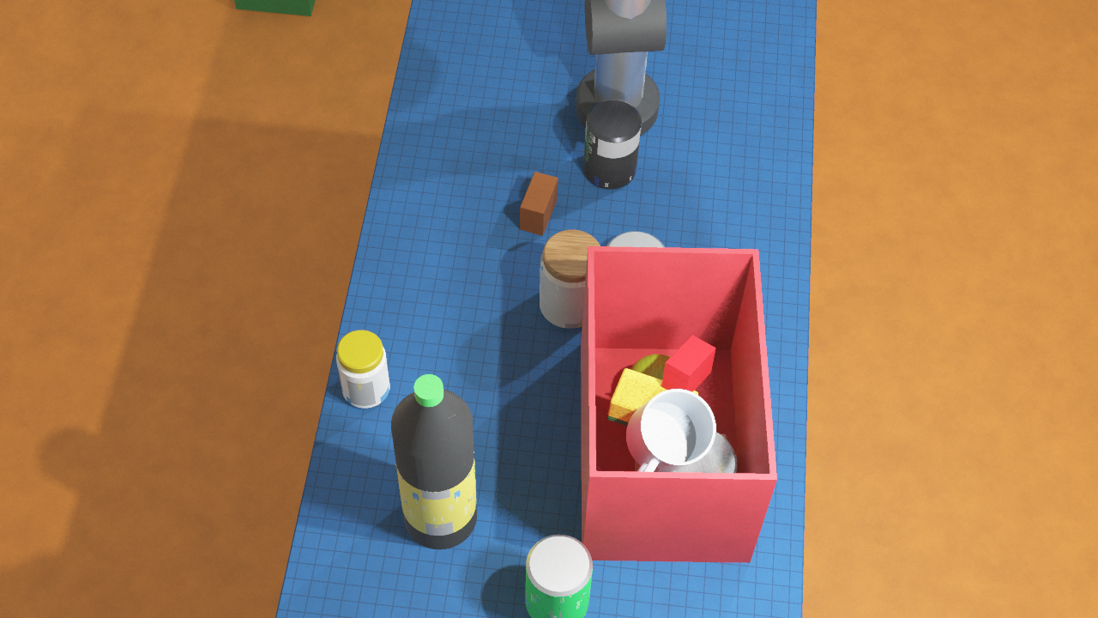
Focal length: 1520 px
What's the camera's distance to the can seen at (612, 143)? approximately 2.02 meters
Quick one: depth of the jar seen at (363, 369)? approximately 1.83 meters
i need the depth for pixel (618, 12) approximately 1.98 meters
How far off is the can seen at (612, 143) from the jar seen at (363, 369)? approximately 0.46 meters
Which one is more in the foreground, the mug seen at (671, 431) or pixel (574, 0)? the mug seen at (671, 431)
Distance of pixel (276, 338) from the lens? approximately 2.87 meters
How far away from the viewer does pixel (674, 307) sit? approximately 1.88 meters
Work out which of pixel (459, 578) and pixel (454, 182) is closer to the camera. pixel (459, 578)
